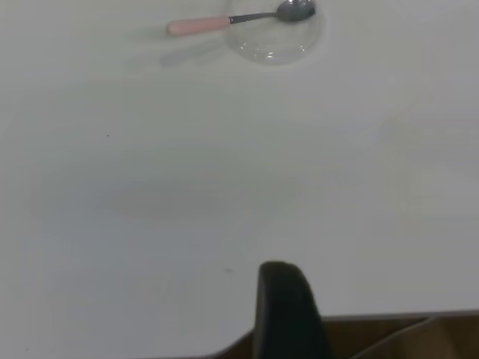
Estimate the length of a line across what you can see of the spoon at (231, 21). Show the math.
Real span ≈ 13.0 cm
Endpoints: (169, 34), (314, 5)
Span in the image = √((314 − 169)² + (34 − 5)²) = 148 px
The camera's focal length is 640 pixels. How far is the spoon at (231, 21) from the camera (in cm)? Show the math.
Depth = focal length × real span ÷ span in the image = 640 × 13.0 ÷ 148 = 56.2 cm
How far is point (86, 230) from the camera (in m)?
0.49
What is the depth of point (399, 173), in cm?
50.4
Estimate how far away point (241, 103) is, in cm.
53.3
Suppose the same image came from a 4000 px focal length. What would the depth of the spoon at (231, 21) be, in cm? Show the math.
Depth = focal length × real span ÷ span in the image = 4000 × 13.0 ÷ 148 = 351.4 cm
